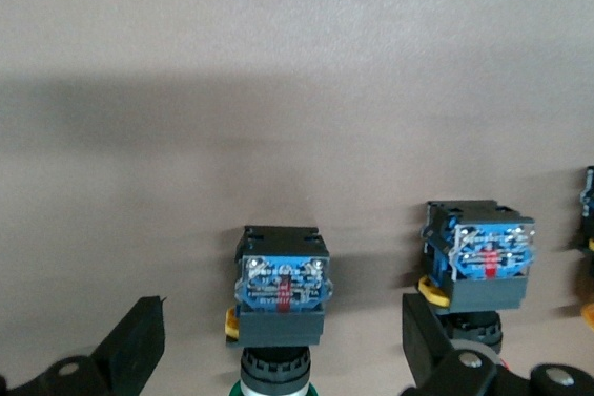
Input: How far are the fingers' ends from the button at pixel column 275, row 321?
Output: 1.2 centimetres.
